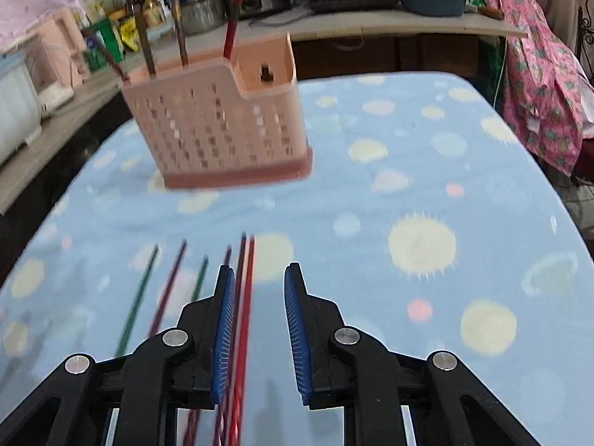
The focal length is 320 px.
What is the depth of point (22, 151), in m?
0.521
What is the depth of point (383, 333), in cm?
20.1
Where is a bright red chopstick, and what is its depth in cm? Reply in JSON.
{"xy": [173, 273], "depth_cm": 29.2}
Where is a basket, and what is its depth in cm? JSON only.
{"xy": [214, 127], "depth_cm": 32.2}
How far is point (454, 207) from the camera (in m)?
0.263
